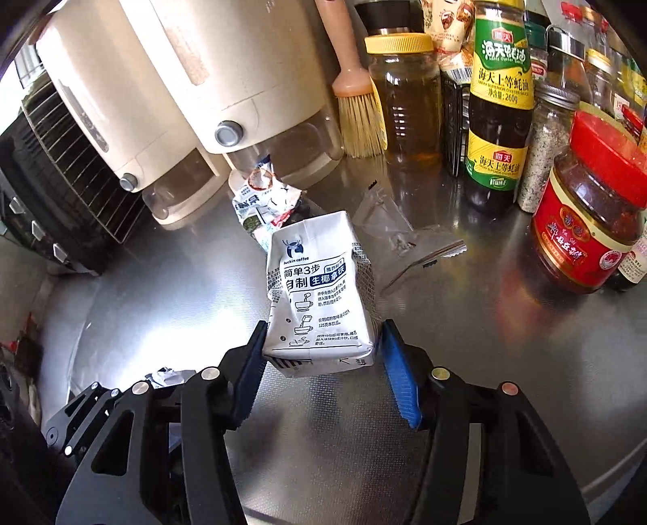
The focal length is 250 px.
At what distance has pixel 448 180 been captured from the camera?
21.1 centimetres

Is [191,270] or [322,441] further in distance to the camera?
[191,270]

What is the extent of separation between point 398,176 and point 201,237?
0.228 m

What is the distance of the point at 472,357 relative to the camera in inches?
4.86

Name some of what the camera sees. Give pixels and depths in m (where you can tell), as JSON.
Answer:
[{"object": "toaster oven", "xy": [60, 182]}, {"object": "white coffee carton", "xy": [316, 291], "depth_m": 0.118}, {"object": "torn snack wrapper", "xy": [263, 202], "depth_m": 0.215}, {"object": "red-lidded jar", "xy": [586, 226]}, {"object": "clear wrapper", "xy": [404, 242]}]

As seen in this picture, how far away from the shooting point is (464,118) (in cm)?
15.5

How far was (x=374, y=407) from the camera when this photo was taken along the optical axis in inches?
4.92

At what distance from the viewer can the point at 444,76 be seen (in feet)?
0.502

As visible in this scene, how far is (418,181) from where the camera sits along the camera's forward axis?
0.726ft

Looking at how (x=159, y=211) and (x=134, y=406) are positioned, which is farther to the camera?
(x=159, y=211)

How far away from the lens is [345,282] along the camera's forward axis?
0.114 m

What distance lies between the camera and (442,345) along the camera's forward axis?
0.441ft

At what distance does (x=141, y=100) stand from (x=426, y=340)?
0.360 m

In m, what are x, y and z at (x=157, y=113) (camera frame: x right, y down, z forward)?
(-0.194, -0.178, 0.203)

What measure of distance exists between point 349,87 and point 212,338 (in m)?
0.266

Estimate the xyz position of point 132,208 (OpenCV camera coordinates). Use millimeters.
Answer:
(-362, -109, 362)

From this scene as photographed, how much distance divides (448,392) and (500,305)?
10.8cm

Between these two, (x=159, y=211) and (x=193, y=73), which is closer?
(x=193, y=73)
